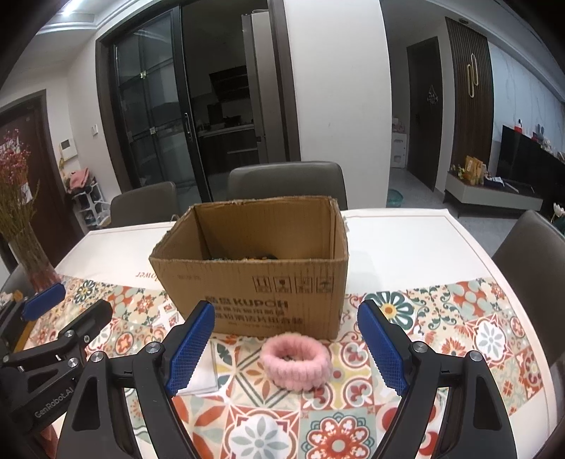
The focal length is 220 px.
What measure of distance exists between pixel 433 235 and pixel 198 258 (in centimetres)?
51.8

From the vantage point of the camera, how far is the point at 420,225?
1.590 ft

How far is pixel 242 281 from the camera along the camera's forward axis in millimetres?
217

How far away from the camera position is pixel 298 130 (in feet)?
3.833

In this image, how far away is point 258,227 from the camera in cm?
34.6

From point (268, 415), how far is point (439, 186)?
9.284 feet

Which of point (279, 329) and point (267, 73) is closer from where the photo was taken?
point (279, 329)

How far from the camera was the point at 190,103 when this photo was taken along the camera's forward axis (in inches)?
45.62

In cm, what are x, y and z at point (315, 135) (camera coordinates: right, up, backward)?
(17.3, 64.4, -117.7)

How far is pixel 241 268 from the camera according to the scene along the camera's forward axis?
0.207 metres

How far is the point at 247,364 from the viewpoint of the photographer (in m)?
0.259

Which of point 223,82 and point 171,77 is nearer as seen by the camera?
point 171,77

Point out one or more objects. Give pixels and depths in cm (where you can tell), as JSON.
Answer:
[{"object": "grey chairs", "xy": [286, 184], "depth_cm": 63.1}, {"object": "pink fluffy headband", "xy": [295, 359]}]

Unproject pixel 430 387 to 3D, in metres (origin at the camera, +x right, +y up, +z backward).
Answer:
(0.048, -0.048, -0.048)

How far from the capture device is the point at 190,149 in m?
1.341

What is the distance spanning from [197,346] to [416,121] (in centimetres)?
353.7

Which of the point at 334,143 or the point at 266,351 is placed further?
the point at 334,143

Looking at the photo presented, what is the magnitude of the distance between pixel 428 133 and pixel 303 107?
7.162 feet
